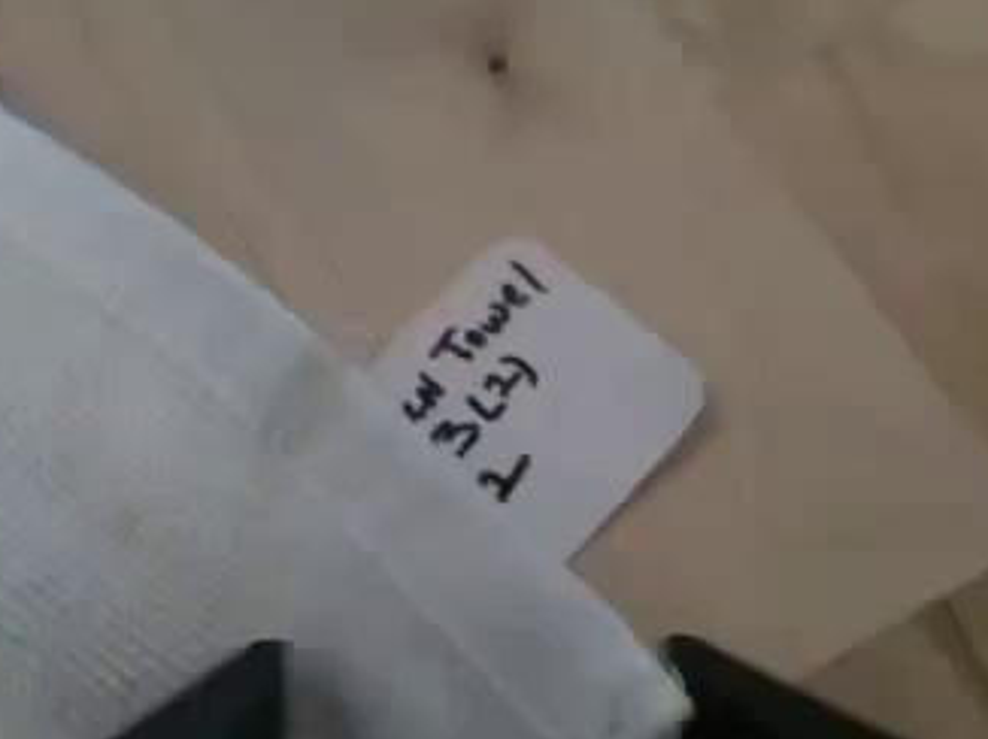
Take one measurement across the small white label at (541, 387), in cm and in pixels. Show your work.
Actual size ≈ 3.4 cm
Edges: (441, 294), (641, 480)
Apparent size = √((641 − 441)² + (480 − 294)²) = 273 px
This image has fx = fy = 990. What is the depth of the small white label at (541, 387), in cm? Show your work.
Distance from the camera = focal length × actual size / apparent size = 990 × 3.4 / 273 = 12.3 cm
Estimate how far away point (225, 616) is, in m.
0.109
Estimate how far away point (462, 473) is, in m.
0.110
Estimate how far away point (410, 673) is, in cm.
10.6
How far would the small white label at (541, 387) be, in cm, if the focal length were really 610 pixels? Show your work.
Distance from the camera = focal length × actual size / apparent size = 610 × 3.4 / 273 = 7.6 cm
